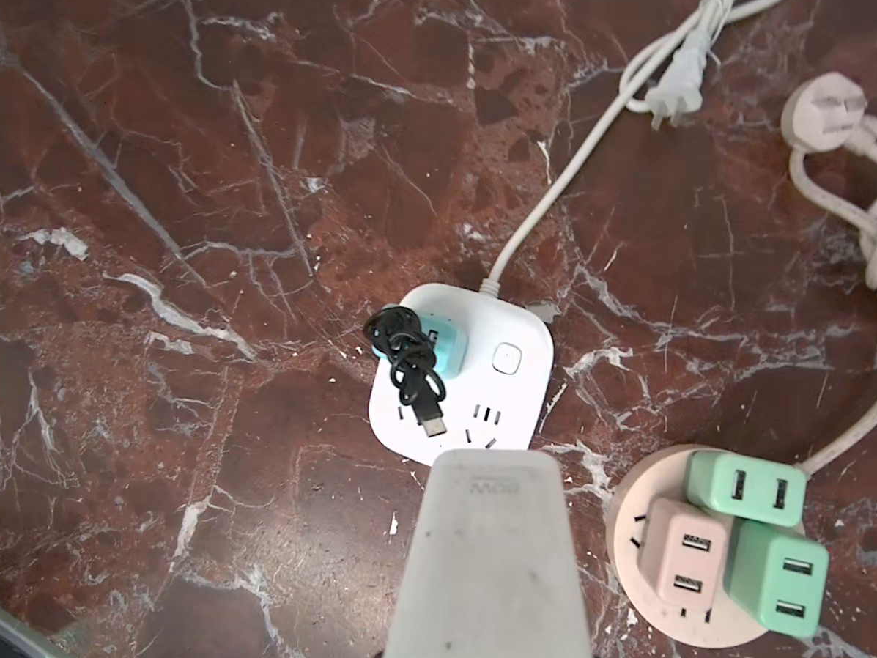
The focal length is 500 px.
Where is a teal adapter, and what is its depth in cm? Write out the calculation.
Position in the image: (774, 579)
Edge pixels: (764, 627), (788, 531)
Apparent size = sqrt((788 - 764)^2 + (627 - 531)^2) = 99 px
Physical size: about 4.2 cm
Depth = focal length * physical size / apparent size = 500 * 4.2 / 99 = 21.2 cm
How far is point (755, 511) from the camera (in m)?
0.224
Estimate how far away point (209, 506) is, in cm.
33.3
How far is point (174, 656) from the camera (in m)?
0.331
